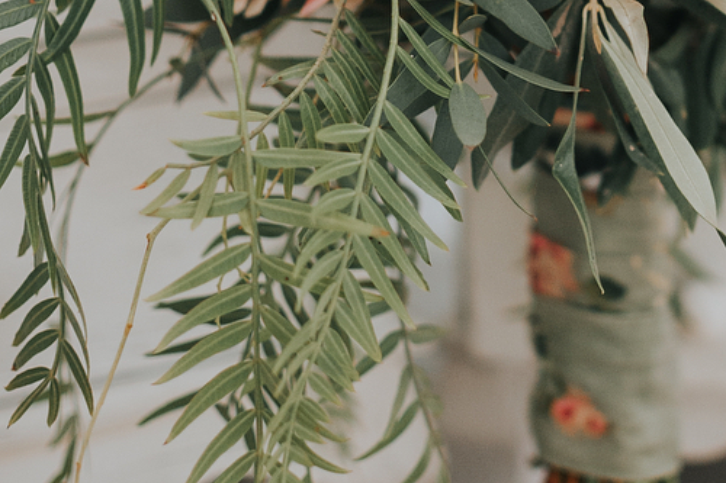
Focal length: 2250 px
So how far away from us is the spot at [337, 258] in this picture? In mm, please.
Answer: 628
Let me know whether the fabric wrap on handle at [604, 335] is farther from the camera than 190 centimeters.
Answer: No
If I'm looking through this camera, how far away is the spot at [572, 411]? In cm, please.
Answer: 80.5
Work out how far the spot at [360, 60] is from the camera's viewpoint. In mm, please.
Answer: 663
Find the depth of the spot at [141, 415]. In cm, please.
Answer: 87.3
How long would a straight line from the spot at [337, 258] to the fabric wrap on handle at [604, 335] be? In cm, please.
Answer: 19.9
